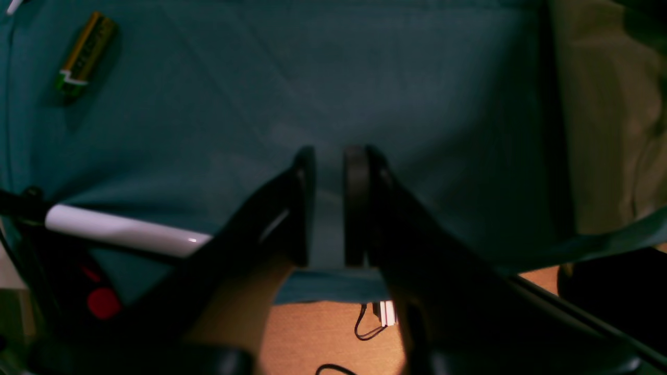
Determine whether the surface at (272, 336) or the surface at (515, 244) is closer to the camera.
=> The surface at (515, 244), I think.
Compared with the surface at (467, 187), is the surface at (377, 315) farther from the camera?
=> yes
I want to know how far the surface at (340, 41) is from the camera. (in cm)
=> Somewhere near 17.5 centimeters.
